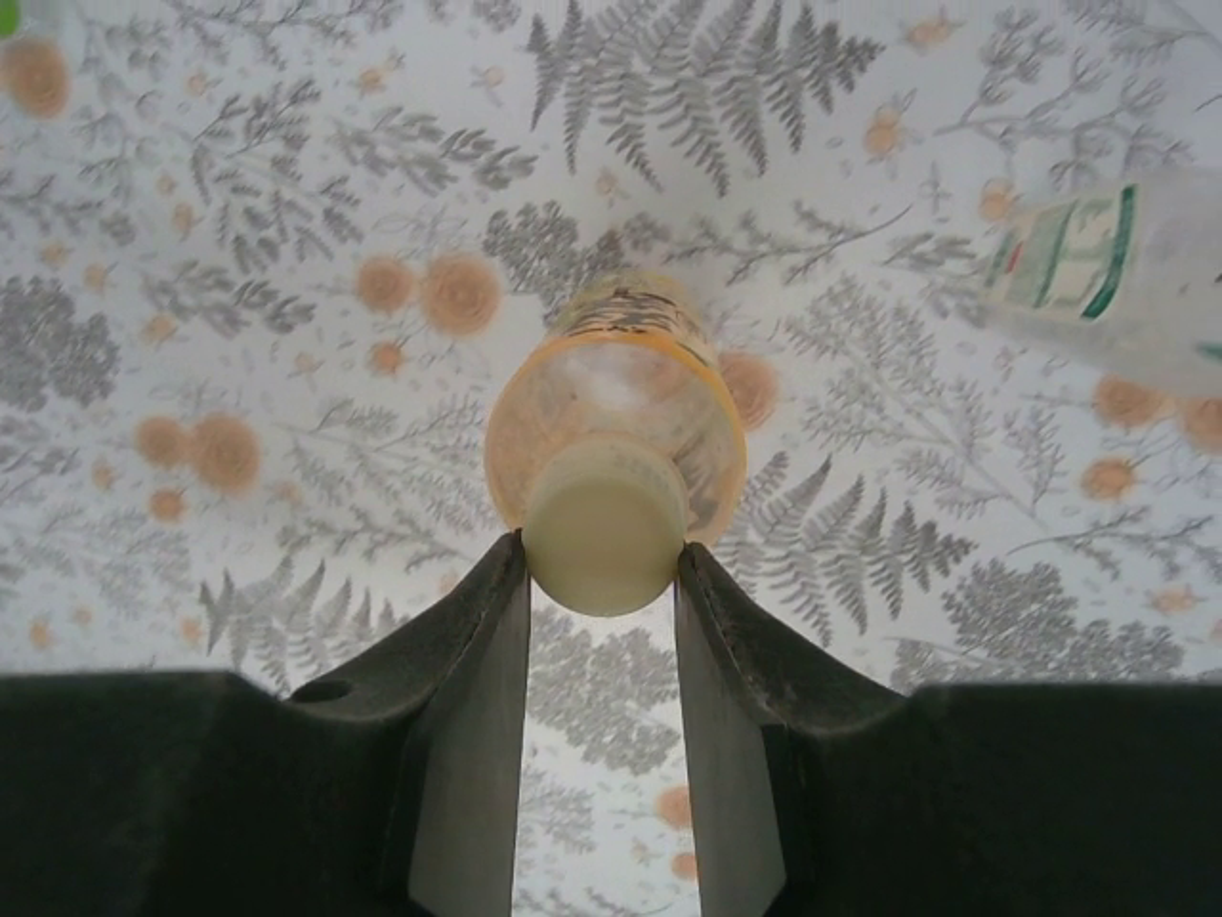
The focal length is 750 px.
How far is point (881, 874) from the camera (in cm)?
3.9
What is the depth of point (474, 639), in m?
0.092
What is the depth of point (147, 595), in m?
0.465
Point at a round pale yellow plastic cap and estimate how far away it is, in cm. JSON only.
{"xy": [604, 530], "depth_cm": 14.1}
